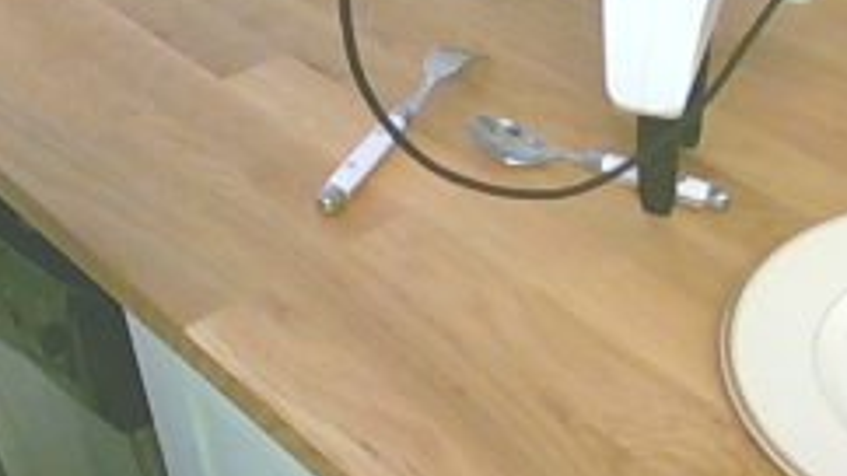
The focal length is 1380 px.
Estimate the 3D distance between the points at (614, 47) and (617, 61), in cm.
0.7
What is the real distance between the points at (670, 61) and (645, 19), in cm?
2.3
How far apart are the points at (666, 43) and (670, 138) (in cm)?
8.7
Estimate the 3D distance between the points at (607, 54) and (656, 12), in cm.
3.2
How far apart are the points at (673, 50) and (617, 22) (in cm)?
2.9
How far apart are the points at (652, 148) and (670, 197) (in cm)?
3.5
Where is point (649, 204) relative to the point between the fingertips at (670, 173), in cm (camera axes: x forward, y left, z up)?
-4.2, 1.3, -2.0
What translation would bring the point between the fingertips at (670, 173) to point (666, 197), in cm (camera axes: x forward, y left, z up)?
-4.9, 0.4, -1.7
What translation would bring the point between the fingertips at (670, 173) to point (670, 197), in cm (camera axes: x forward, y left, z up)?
-5.0, 0.2, -1.7
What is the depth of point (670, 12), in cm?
62.3
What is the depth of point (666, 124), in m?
0.704
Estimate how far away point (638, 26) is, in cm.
62.9
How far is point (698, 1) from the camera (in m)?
0.620
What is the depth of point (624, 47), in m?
0.636
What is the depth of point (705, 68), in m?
0.789
